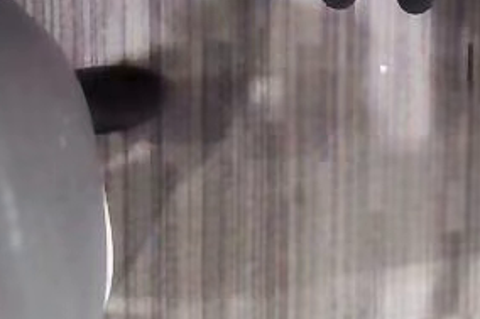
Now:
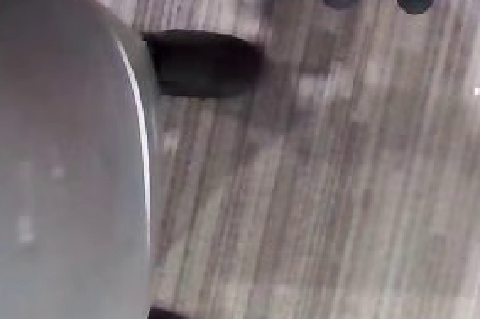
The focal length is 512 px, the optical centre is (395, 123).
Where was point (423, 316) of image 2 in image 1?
[379, 291]
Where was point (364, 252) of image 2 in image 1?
[308, 245]
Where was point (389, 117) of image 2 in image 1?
[303, 111]
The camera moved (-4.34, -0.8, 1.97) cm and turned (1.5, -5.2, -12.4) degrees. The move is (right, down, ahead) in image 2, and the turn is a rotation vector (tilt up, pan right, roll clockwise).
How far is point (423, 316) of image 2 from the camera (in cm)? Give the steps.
Match in image 1: (379, 291)
Lens distortion: small
Corrected for the turn = (379, 291) rotated by (-1.5, 5.2, 12.4) degrees = (388, 303)
Disparity in x = 388 − 423 = -35 px
Pixels from centre = 388 − 395 = -7 px
Depth = (focal length × move right − pixels from centre × move ahead) / disparity = (512 × (-4.34) − (-7) × 1.97) / (-35) = (-2222.08 − (-13.79)) / (-35) = -2208.29 / (-35) = 63.1 cm
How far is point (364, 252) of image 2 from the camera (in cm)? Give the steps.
Match in image 1: (308, 245)
Lens distortion: small
Corrected for the turn = (308, 245) rotated by (-1.5, 5.2, 12.4) degrees = (329, 241)
Disparity in x = 329 − 364 = -35 px
Pixels from centre = 329 − 395 = -66 px
Depth = (focal length × move right − pixels from centre × move ahead) / disparity = (512 × (-4.34) − (-66) × 1.97) / (-35) = (-2222.08 − (-130.02)) / (-35) = -2092.06 / (-35) = 59.8 cm
